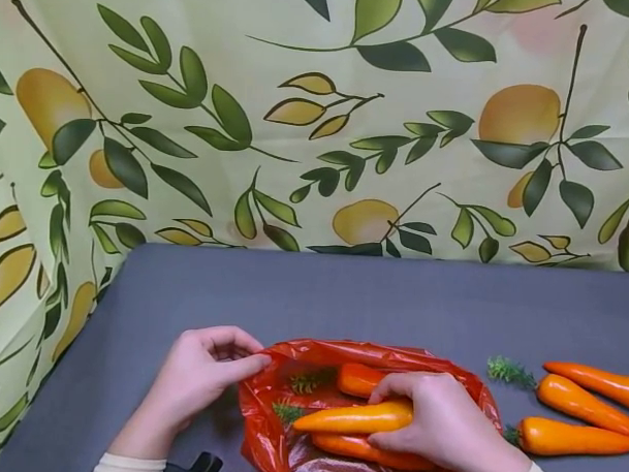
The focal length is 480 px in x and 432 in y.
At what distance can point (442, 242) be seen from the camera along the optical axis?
2.634 feet

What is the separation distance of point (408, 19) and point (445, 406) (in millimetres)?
460

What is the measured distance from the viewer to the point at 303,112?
2.002 feet

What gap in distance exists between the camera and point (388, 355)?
0.576 metres

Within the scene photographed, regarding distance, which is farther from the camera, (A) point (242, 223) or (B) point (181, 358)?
(A) point (242, 223)

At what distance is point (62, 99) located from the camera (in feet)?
2.061

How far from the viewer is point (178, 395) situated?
515 mm

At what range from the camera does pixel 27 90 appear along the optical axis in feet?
1.893

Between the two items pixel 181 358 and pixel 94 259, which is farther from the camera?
pixel 94 259

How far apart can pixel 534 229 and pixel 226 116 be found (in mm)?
515

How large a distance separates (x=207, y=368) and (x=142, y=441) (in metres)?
0.092

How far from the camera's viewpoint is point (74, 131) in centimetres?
66.5

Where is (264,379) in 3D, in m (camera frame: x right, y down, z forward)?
(-0.056, 0.186, 0.584)

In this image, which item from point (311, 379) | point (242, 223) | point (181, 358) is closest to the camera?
point (181, 358)

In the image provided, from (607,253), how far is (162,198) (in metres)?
0.763

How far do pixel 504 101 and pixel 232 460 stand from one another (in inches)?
22.82

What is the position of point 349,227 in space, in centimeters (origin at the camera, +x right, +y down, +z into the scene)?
(6.0, -1.8, 80.1)

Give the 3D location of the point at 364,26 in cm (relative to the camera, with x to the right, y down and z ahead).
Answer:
(5.6, -26.0, 51.8)

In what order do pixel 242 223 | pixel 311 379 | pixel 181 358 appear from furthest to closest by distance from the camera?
pixel 242 223 → pixel 311 379 → pixel 181 358

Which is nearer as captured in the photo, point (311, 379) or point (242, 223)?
point (311, 379)

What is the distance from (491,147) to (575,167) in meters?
0.138

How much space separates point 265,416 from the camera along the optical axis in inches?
21.59

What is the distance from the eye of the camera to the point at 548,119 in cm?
56.9
